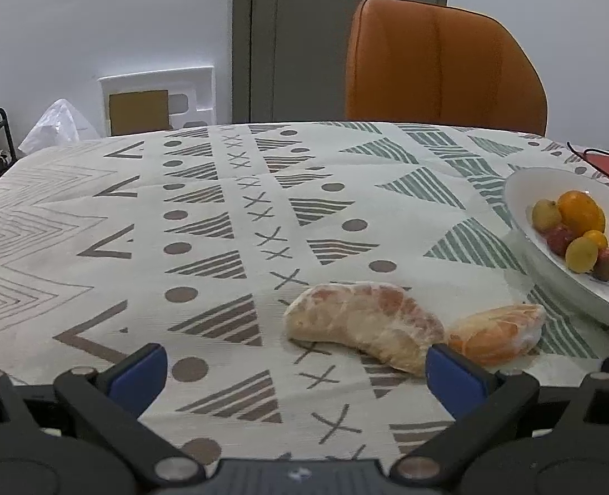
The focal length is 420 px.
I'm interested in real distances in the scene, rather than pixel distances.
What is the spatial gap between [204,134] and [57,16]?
1.369 m

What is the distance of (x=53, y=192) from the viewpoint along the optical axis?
32.3 centimetres

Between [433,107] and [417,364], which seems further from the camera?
[433,107]

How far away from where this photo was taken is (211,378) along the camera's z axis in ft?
0.629

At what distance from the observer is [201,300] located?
8.74 inches

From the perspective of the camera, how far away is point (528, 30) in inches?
41.71

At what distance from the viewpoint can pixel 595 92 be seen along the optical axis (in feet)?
2.799

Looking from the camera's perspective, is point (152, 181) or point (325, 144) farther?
point (325, 144)

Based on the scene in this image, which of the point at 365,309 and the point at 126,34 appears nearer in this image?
the point at 365,309

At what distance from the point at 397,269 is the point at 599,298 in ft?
0.431

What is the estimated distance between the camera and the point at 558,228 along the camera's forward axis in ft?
0.922

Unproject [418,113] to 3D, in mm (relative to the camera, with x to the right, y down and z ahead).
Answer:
(211, -248, 721)

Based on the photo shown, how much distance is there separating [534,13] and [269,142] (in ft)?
3.786

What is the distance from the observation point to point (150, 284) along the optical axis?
232 mm

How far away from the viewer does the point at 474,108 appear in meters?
0.763

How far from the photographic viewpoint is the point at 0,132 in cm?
134.5

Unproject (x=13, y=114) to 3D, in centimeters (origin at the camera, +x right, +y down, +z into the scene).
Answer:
(-122.1, -56.0, 135.5)

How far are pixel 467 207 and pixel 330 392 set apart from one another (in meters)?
0.215

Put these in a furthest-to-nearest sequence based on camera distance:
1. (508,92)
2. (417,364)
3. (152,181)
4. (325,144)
1. (508,92)
2. (325,144)
3. (152,181)
4. (417,364)

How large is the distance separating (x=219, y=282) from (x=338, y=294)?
7.0 centimetres

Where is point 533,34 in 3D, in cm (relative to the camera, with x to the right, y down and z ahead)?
(73.2, -67.6, 104.2)

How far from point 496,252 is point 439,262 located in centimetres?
5.0

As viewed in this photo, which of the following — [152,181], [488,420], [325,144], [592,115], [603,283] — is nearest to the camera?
[488,420]
